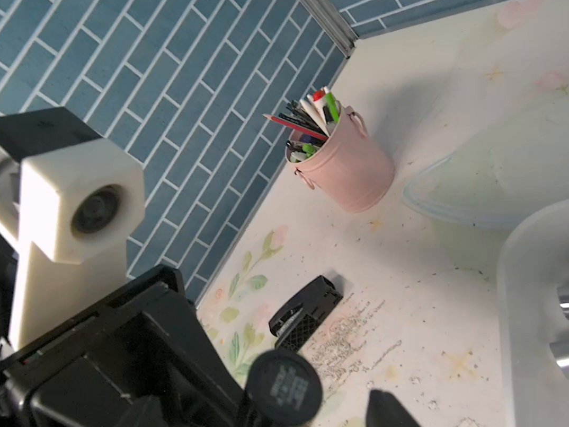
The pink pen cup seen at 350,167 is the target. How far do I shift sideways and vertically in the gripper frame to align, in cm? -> right 11.7cm, down 7.3cm
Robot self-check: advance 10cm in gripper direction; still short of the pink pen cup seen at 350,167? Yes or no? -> yes
